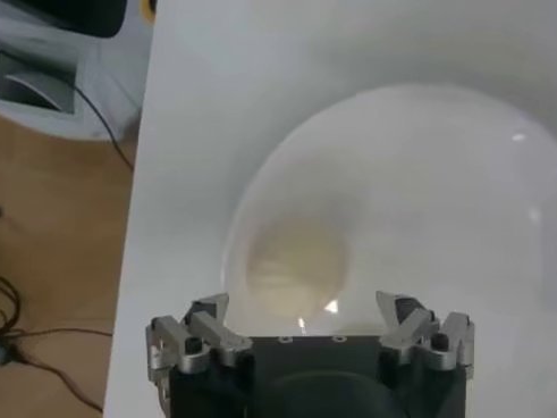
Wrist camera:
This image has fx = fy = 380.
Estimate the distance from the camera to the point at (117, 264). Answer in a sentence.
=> In camera coordinates, the point at (117, 264) has a depth of 43.1 inches.
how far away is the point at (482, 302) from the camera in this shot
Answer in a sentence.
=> In this image, the depth of the point at (482, 302) is roughly 12.3 inches.
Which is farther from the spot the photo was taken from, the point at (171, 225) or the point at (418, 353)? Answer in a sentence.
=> Comparing the point at (418, 353) and the point at (171, 225), the more distant object is the point at (171, 225).
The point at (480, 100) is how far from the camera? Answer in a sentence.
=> The point at (480, 100) is at a depth of 11.0 inches.
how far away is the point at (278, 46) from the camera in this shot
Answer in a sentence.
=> The camera is separated from the point at (278, 46) by 11.9 inches.
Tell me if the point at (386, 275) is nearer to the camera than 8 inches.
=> no
